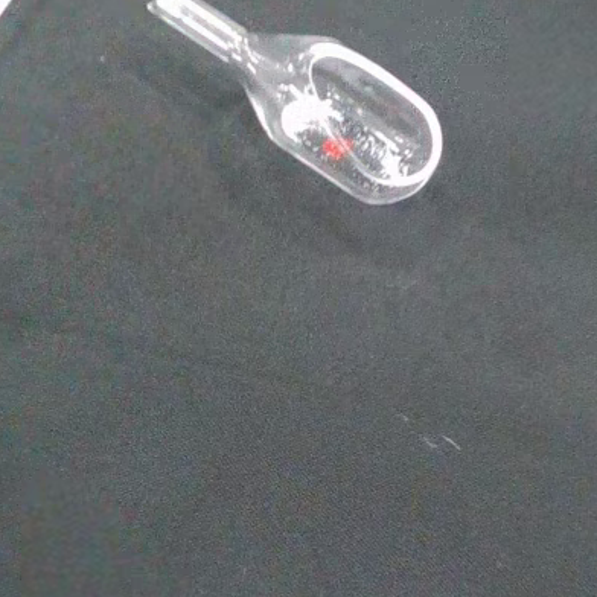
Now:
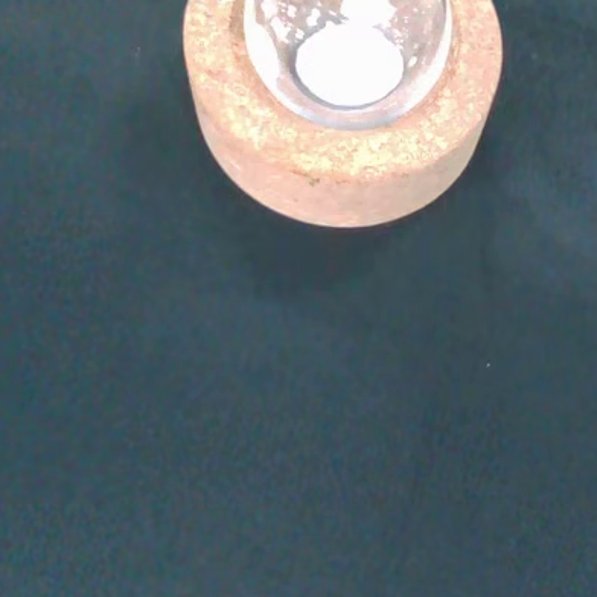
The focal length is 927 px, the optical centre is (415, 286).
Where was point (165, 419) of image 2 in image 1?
out of view
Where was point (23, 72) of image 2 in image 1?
out of view
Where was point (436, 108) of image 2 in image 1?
out of view
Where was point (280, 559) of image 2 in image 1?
out of view
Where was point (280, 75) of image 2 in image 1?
out of view
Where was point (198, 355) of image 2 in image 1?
out of view
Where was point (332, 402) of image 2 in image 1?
out of view
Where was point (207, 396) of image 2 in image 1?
out of view
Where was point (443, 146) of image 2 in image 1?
out of view
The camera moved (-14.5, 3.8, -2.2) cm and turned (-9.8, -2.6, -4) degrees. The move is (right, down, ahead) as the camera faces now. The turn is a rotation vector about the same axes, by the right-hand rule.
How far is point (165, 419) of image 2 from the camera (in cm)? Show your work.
In image 1: out of view, so can't triangulate
Depth by eye: about 22.1 cm
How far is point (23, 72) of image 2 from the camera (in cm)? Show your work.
In image 1: out of view, so can't triangulate
Depth by eye: about 24.6 cm
